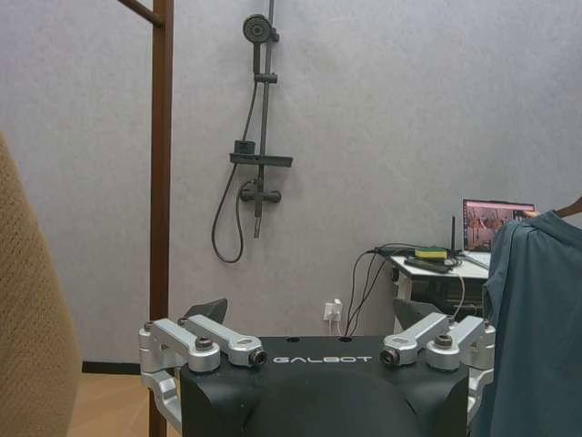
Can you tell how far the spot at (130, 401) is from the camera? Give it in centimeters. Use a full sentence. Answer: From the lens, the spot at (130, 401) is about 159.7 centimeters away.
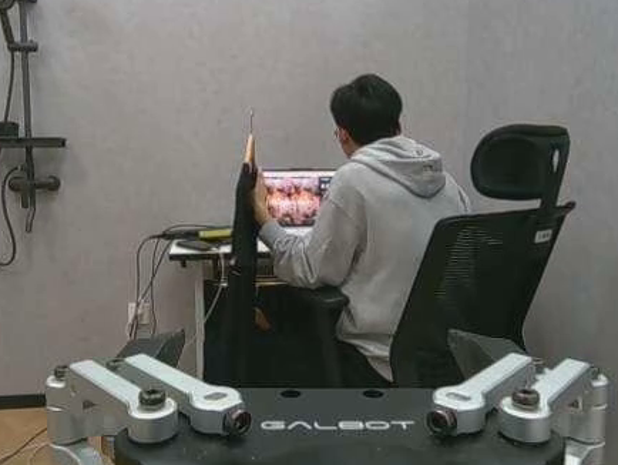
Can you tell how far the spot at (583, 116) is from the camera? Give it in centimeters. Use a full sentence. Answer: From the lens, the spot at (583, 116) is about 172.9 centimeters away.
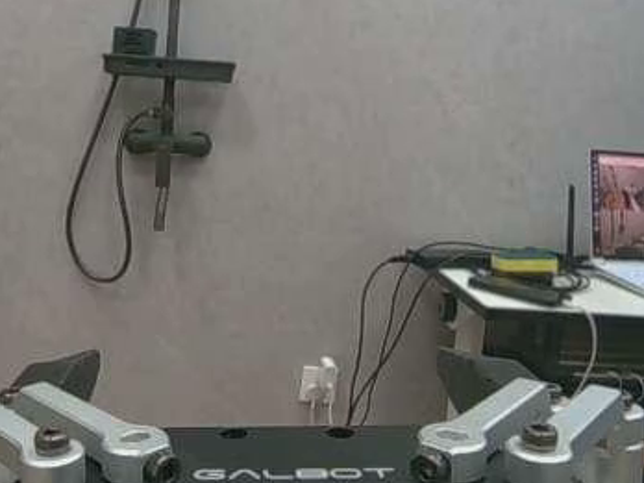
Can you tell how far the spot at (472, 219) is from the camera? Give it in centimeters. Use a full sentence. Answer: From the lens, the spot at (472, 219) is about 176.9 centimeters away.
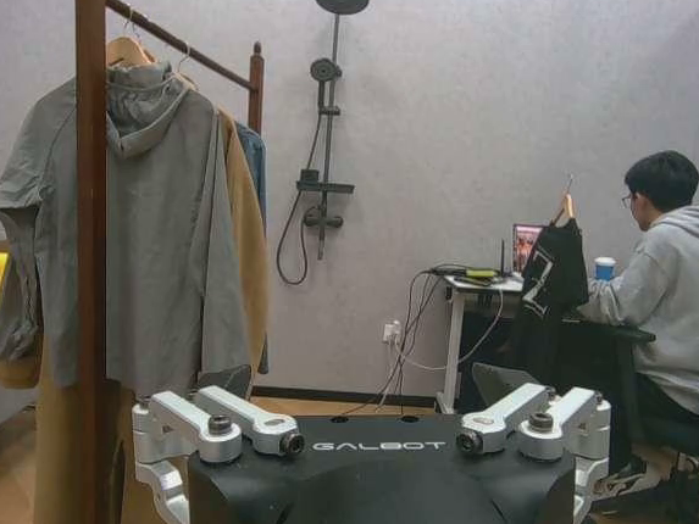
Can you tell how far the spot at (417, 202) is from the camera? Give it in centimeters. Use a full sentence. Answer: From the lens, the spot at (417, 202) is about 242.0 centimeters away.
